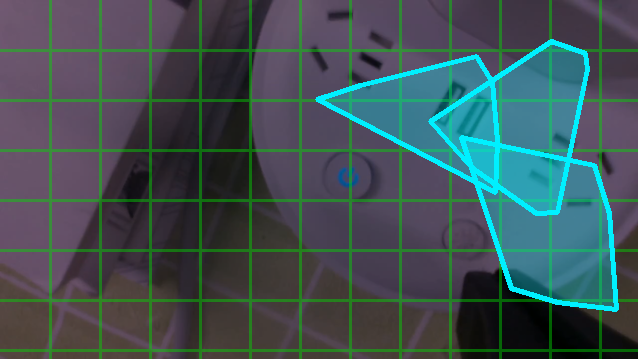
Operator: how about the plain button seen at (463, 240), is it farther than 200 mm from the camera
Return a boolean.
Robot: false
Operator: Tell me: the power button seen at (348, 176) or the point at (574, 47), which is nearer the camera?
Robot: the point at (574, 47)
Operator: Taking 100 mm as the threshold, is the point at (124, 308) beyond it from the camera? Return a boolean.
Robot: true
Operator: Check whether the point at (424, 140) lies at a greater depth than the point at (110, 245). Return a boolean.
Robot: false
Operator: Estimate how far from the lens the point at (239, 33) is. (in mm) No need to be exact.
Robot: ~154 mm
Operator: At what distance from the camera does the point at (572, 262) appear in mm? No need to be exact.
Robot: ~148 mm
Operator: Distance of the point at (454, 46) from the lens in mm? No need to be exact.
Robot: ~135 mm
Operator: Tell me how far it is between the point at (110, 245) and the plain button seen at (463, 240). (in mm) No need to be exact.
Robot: ~122 mm
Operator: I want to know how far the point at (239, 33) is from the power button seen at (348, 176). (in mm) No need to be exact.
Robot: ~62 mm
